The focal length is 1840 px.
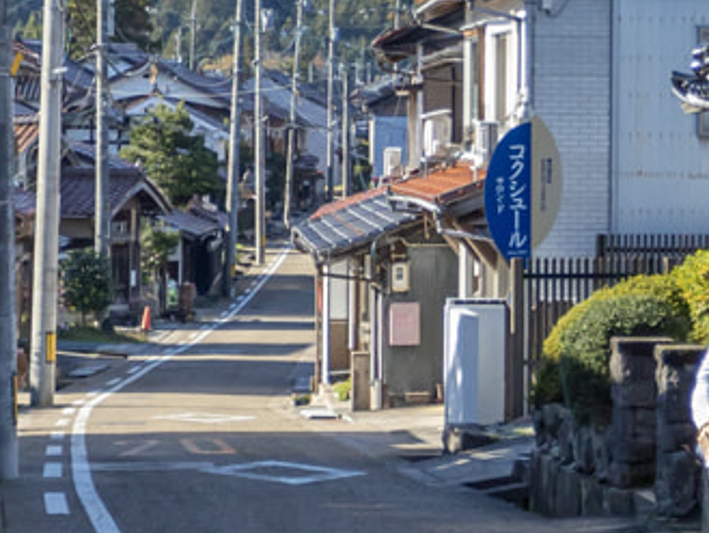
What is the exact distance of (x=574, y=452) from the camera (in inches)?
619

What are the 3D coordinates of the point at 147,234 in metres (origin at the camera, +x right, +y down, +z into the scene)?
(-6.64, -1.05, 60.39)

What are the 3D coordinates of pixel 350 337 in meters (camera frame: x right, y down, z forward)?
(-0.08, 1.43, 37.05)

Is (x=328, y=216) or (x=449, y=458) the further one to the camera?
(x=328, y=216)

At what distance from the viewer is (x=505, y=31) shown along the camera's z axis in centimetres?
2746

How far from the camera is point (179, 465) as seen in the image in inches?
816

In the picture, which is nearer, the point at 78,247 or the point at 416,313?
the point at 416,313

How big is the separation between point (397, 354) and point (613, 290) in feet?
50.9

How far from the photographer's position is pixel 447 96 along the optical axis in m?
36.9

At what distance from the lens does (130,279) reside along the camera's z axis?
59163mm

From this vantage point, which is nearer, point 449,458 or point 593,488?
point 593,488

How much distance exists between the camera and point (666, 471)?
1321 centimetres

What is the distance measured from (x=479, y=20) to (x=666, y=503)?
16.6 m

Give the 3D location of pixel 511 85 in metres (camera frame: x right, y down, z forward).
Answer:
(2.30, -2.65, 26.77)

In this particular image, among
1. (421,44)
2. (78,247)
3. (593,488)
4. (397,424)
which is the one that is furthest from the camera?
(78,247)

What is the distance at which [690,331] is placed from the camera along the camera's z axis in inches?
633

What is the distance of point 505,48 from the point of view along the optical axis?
27.7 metres

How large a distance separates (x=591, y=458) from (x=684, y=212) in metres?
10.8

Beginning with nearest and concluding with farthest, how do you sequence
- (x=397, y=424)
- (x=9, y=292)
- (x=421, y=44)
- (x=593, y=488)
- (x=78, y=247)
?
(x=593, y=488), (x=9, y=292), (x=397, y=424), (x=421, y=44), (x=78, y=247)

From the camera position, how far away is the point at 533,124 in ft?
65.3

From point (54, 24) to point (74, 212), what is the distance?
23958mm

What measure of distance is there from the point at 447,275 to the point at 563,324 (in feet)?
52.6

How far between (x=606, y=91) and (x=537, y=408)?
9.15 metres
